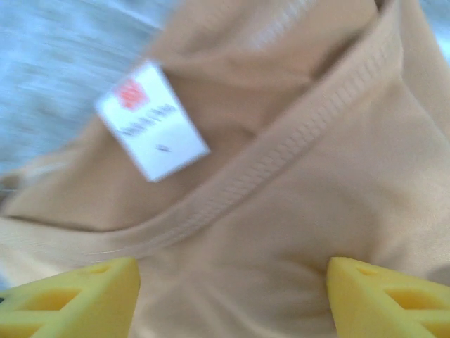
- the inside-out orange-tan soft fabric t-shirt at 316,100 relative to the jaws, all three axes please
Give it in cm.
- right 3.0 centimeters, up 5.2 centimeters, forward 3.0 centimeters
